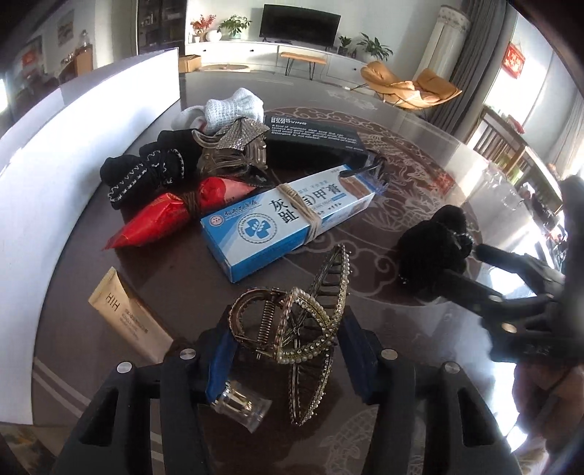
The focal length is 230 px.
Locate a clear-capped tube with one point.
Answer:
[239,404]

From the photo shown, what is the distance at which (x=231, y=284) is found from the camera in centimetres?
14.0

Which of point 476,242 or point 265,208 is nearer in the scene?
point 265,208

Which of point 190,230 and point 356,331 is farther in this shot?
point 190,230

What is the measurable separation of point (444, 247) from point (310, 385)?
0.422 feet

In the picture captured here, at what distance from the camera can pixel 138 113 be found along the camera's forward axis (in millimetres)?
189

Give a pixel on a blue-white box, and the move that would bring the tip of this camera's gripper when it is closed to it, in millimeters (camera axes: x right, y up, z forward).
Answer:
(288, 223), offset (2, 54, 11)

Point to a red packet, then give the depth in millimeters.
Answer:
[168, 216], 134 millimeters

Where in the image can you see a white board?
(55, 154)

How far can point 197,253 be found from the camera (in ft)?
0.484

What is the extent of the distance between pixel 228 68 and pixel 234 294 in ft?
9.314

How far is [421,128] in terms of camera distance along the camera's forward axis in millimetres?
399

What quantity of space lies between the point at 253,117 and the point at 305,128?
59 mm

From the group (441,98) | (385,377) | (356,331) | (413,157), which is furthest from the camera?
(441,98)

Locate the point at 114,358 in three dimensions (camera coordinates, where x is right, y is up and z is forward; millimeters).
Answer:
(-108, -66, 98)

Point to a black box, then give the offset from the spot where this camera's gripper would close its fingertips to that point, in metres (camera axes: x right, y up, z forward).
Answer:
(310, 139), offset (0.023, 0.138, 0.054)

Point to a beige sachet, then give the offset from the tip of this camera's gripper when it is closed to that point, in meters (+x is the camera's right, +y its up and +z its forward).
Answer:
[128,314], offset (-0.091, -0.001, -0.027)

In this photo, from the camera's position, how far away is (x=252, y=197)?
0.488ft

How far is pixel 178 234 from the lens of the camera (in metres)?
0.152

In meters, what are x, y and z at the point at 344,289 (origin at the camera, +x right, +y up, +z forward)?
(0.030, -0.018, 0.111)

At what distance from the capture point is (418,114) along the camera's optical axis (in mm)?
1914

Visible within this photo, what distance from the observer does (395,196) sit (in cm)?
21.8

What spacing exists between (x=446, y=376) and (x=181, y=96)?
0.468 m
